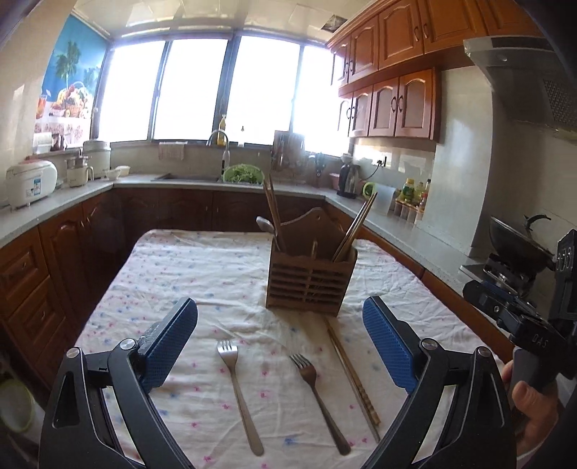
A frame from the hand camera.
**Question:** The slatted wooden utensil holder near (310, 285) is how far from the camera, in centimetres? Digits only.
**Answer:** 38.4

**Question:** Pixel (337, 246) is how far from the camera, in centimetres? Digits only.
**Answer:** 41.2

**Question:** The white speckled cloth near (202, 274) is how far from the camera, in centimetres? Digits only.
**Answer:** 47.4

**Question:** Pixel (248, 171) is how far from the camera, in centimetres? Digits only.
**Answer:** 157.1

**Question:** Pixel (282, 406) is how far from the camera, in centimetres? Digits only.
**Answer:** 21.7

